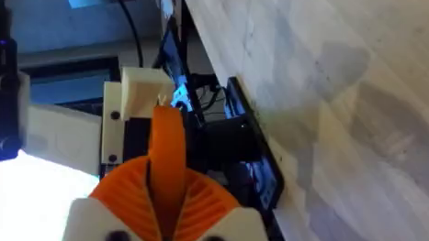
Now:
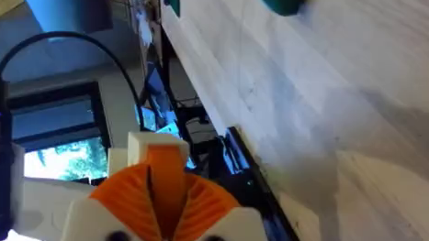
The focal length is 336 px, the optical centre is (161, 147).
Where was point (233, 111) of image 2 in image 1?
[236, 62]
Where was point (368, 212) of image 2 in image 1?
[338, 129]
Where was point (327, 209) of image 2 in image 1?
[306, 137]
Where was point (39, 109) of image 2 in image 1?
[59, 80]
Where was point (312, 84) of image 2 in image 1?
[302, 15]
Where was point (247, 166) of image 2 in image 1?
[243, 111]
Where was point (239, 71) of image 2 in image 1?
[243, 19]
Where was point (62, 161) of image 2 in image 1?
hidden
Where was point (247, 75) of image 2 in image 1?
[249, 21]
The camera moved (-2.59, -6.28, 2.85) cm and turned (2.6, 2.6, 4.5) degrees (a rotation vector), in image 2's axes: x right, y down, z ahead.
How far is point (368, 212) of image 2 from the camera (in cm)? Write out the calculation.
In image 1: (338, 129)
Lens distortion: small
With the camera's turn undone = (338, 129) rotated by (-2.6, -2.6, -4.5) degrees = (317, 132)
Shift in y = 132 - 212 = -80 px
Pixels from centre = 132 - 147 = -15 px
Depth = (focal length × move down - pixels from centre × move ahead) / shift = (336 × (-6.28) - (-15) × 2.85) / (-80) = (-2110.08 - (-42.75)) / (-80) = -2067.33 / (-80) = 25.8 cm
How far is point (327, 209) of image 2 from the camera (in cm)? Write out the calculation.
In image 1: (306, 137)
Lens distortion: small
With the camera's turn undone = (306, 137) rotated by (-2.6, -2.6, -4.5) degrees = (288, 142)
Shift in y = 142 - 209 = -67 px
Pixels from centre = 142 - 147 = -5 px
Depth = (focal length × move down - pixels from centre × move ahead) / shift = (336 × (-6.28) - (-5) × 2.85) / (-67) = (-2110.08 - (-14.25)) / (-67) = -2095.83 / (-67) = 31.3 cm
